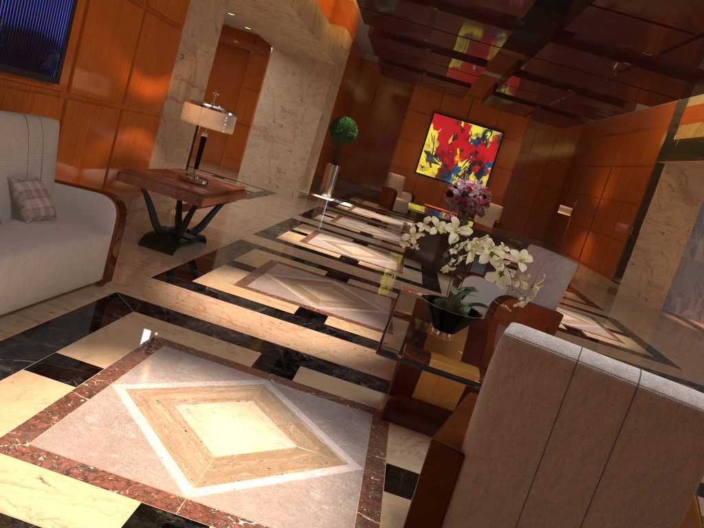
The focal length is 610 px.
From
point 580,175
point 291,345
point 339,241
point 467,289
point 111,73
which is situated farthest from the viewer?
point 580,175

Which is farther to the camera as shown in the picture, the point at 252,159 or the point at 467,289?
the point at 252,159

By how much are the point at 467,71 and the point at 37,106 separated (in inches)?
357

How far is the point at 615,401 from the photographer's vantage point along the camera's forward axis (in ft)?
4.91

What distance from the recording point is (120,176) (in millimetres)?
4827

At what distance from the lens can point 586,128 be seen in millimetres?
18036

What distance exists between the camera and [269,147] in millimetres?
12351

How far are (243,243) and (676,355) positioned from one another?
5.52m

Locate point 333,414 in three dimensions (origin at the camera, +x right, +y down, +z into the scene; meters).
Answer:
(-0.09, 0.87, 3.04)

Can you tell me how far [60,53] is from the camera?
3820mm

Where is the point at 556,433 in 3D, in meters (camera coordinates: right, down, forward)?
(0.53, 0.50, 1.57)

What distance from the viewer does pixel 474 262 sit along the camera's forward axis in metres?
8.52

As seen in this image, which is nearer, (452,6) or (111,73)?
(111,73)

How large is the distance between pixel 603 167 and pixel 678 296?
4.27 metres

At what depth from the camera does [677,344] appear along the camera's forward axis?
332 inches

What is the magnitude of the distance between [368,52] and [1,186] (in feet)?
53.7

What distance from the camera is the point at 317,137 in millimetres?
12572

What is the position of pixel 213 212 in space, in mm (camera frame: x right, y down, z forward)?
(-1310, -260, 5761)

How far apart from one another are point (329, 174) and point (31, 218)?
1134 centimetres

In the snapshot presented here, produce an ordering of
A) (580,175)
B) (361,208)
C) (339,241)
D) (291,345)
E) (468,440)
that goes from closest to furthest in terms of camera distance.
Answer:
(468,440) < (291,345) < (339,241) < (361,208) < (580,175)

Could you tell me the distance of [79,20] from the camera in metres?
3.99

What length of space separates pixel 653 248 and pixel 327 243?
23.8 feet

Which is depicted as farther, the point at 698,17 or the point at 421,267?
the point at 421,267
